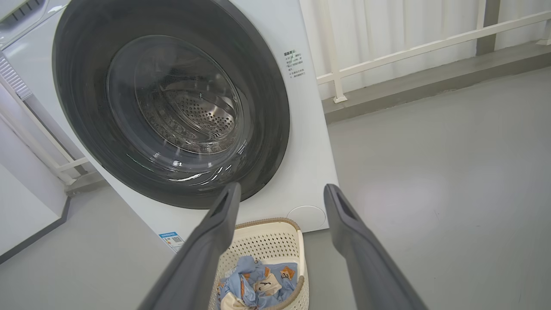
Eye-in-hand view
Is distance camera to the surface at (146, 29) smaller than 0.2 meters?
No.
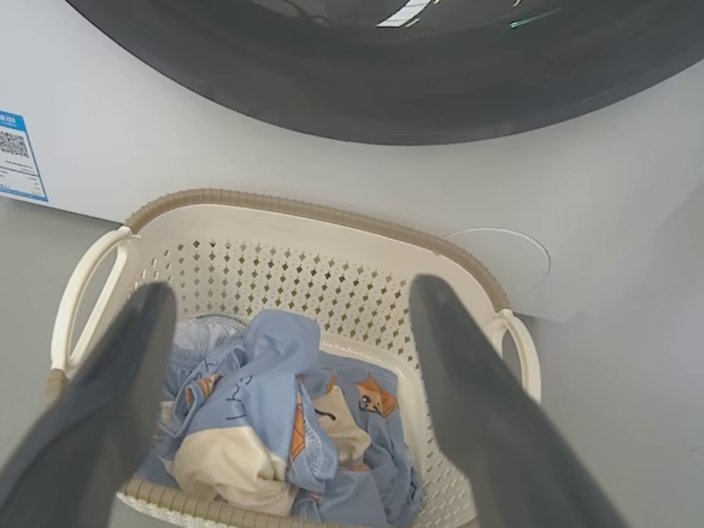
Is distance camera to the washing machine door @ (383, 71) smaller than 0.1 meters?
No.
